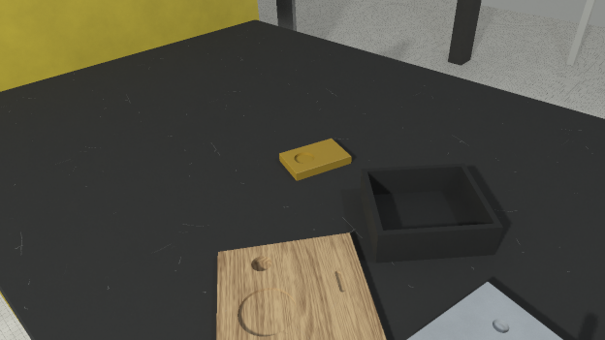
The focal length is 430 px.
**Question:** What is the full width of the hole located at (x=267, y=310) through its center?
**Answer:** Approximately 4.7 cm.

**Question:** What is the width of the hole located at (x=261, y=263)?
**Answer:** Approximately 1.8 cm.

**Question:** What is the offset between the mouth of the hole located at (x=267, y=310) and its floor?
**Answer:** Approximately 0.3 cm.

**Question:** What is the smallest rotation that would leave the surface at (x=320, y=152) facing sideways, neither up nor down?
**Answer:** Approximately 90°.

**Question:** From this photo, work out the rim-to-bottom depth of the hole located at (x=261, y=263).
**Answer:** Approximately 0.8 cm.

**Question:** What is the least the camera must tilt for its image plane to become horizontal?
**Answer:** Approximately 55°.

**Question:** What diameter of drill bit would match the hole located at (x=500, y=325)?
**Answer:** Approximately 1.2 cm.

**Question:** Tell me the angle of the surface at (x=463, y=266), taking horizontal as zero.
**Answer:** Approximately 0°.

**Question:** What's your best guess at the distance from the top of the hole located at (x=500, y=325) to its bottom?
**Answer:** Approximately 0.5 cm.

